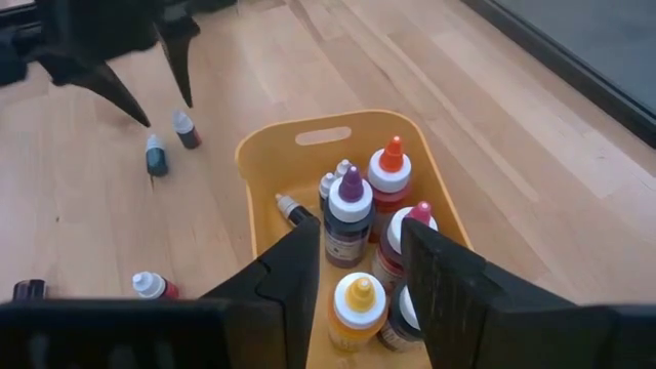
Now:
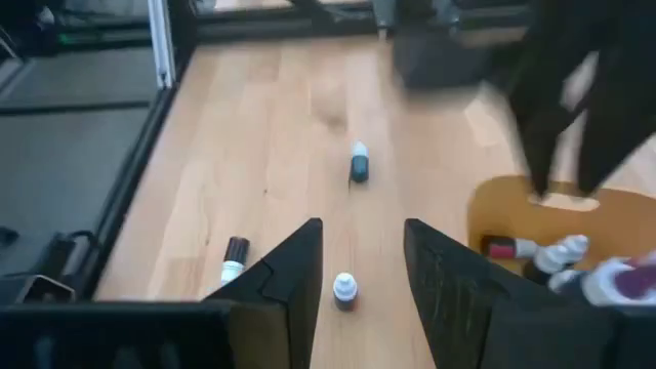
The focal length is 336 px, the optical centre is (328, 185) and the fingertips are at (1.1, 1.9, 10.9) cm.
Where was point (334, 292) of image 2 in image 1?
[138, 295]
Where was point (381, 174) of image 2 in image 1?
[182, 159]
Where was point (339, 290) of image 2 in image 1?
[138, 290]
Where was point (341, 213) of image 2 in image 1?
[148, 212]
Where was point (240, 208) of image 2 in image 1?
[28, 247]
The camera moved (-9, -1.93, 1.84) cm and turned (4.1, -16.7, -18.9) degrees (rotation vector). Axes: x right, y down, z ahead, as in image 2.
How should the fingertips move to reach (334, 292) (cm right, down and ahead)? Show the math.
In image 1: (138, 295)
Lens distortion: small
Corrected for the turn = (138, 295) rotated by (-4.1, 16.7, 18.9) degrees = (223, 261)
Disparity in x = 223 - 334 = -111 px
Pixels from centre = 223 - 328 = -105 px
Depth = (focal length * move right - pixels from centre * move ahead) / disparity = (336 * (-9) - (-105) * 1.84) / (-111) = (-3024 - (-193.2)) / (-111) = -2830.8 / (-111) = 25.5 cm
Right of the camera = (x - centre x) * depth / focal length = (334 - 328) * 25.5 / 336 = 0.5 cm
Down from the camera = (y - centre y) * depth / focal length = (292 - 185) * 25.5 / 336 = 8.1 cm
From the fingertips = (right, down, depth) - fingertips = (0.5, 8.1, 25.5) - (1.1, 1.9, 10.9) = (-0.6, 6.2, 14.6) cm
Would the fingertips close on that exact spot? no
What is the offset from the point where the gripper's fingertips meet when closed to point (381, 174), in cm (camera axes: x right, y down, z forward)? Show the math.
In image 1: (182, 159)
Lens distortion: small
Corrected for the turn = (182, 159) rotated by (-4.1, 16.7, 18.9) degrees = (298, 157)
Disparity in x = 298 - 381 = -83 px
Pixels from centre = 298 - 328 = -30 px
Depth = (focal length * move right - pixels from centre * move ahead) / disparity = (336 * (-9) - (-30) * 1.84) / (-83) = (-3024 - (-55.2)) / (-83) = -2968.8 / (-83) = 35.8 cm
Right of the camera = (x - centre x) * depth / focal length = (381 - 328) * 35.8 / 336 = 5.6 cm
Down from the camera = (y - centre y) * depth / focal length = (174 - 185) * 35.8 / 336 = -1.2 cm
From the fingertips = (right, down, depth) - fingertips = (5.6, -1.2, 35.8) - (1.1, 1.9, 10.9) = (4.5, -3.1, 24.9) cm
Would the fingertips close on that exact spot? no
